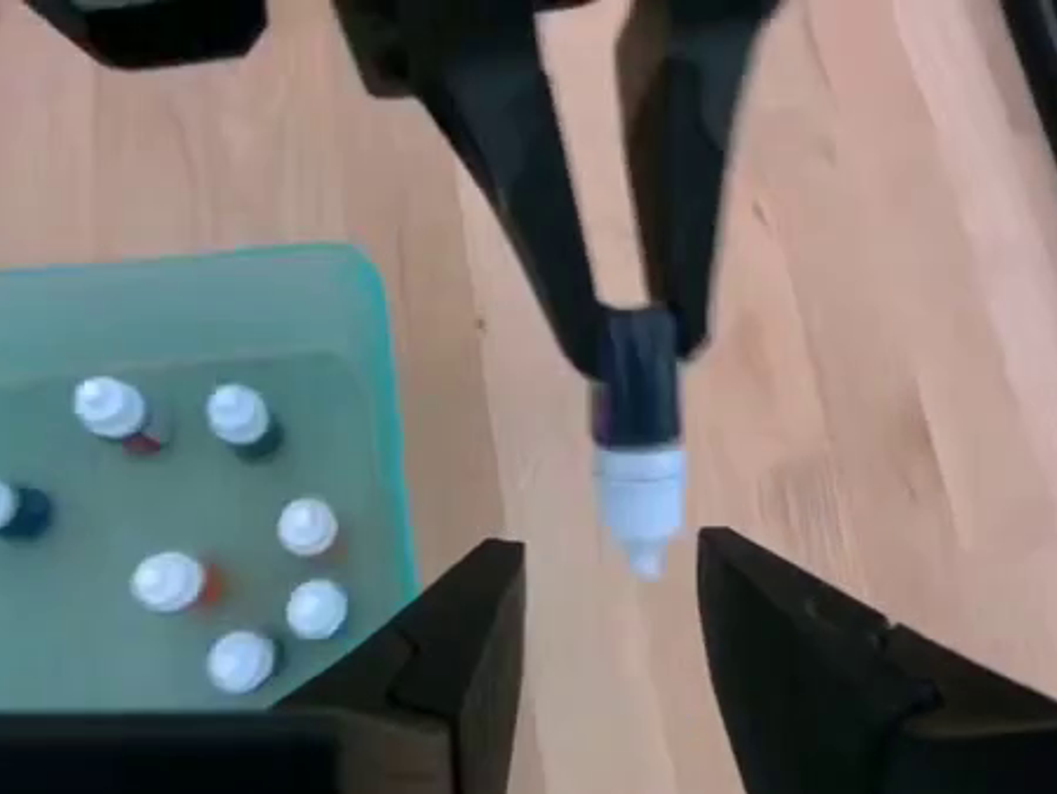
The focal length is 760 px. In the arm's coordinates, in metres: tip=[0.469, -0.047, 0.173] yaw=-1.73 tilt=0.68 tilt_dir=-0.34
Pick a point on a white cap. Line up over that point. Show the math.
White cap: at (318, 600)
Spot straight below the gripper: (499, 622)
Error right in the picture ≈ -0.060 m
Error up in the picture ≈ 0.003 m
Picture right, in the arm's axes = (cos(yaw), sin(yaw)) = (cos(-1.73), sin(-1.73)) = (-0.159, -0.987)
Picture up, in the arm's axes = (-sin(yaw), cos(yaw)) = (0.987, -0.159)
Move = error right × picture right + error up × picture up = -0.060 × (-0.159, -0.987) + 0.003 × (0.987, -0.159) = (0.013, 0.059) m
New position = tip + move = (0.469, -0.047) + (0.013, 0.059) = (0.482, 0.012) m
Distance to move = √(0.013² + 0.059²) = 0.060 m
Lined up to begin with (within 0.02 m)? 0.060 ≥ 0.02, so no
